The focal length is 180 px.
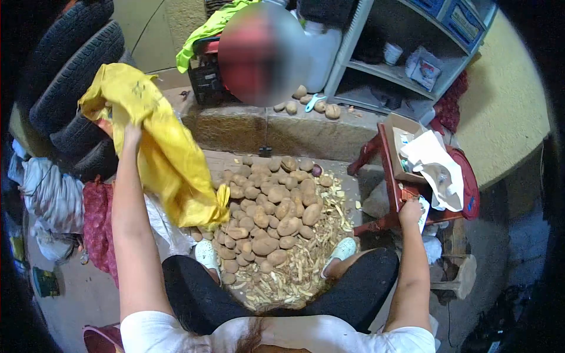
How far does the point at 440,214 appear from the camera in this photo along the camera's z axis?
623 millimetres

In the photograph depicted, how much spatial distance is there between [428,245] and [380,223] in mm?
726

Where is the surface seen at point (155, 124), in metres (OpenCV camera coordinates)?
(-0.349, -0.153, 0.403)

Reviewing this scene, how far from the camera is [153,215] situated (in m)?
0.631

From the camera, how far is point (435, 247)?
0.862m

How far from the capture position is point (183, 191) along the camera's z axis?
0.655m

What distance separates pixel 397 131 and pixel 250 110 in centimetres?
65.4

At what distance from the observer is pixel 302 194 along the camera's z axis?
83.5 cm

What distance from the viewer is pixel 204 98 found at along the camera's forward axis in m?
0.678

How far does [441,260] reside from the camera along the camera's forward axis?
0.845 metres

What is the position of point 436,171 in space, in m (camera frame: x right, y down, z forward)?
(0.611, -0.031, 0.506)

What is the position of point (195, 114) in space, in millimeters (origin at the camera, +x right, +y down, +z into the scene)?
(-384, -292, 718)

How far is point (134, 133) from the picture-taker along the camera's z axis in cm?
32.7

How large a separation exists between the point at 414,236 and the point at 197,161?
2.198 ft

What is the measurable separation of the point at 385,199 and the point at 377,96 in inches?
21.87

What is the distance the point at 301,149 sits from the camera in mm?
981

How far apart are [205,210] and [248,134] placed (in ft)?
1.375
